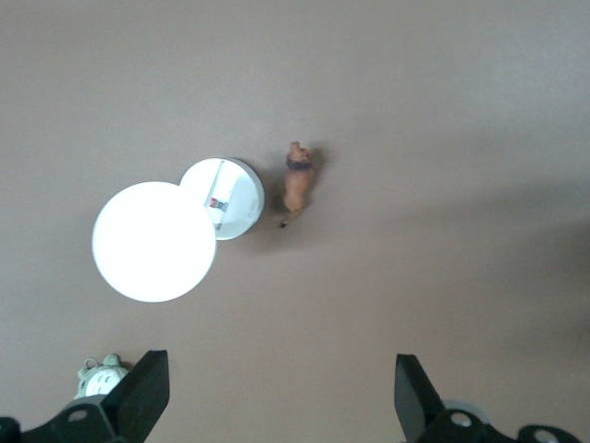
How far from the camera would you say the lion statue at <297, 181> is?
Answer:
19.9 inches
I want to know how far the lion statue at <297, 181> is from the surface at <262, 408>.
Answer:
16.1 inches
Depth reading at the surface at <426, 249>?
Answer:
22.1 inches
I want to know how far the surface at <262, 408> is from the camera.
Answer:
25.9 inches
